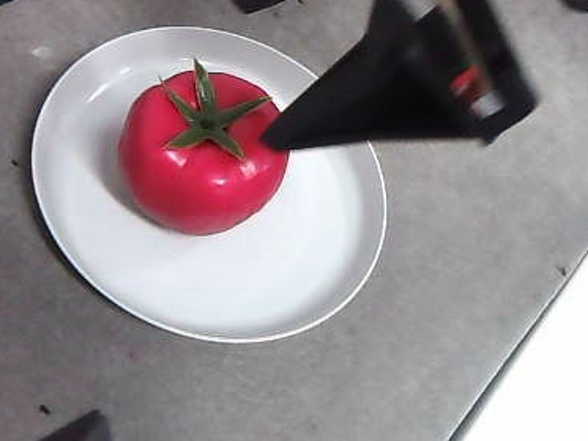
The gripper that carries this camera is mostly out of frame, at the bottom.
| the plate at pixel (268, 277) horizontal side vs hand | left |
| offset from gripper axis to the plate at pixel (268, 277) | left by 0.05 meters and down by 0.07 meters |
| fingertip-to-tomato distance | 0.23 meters |
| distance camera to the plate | 0.38 meters |
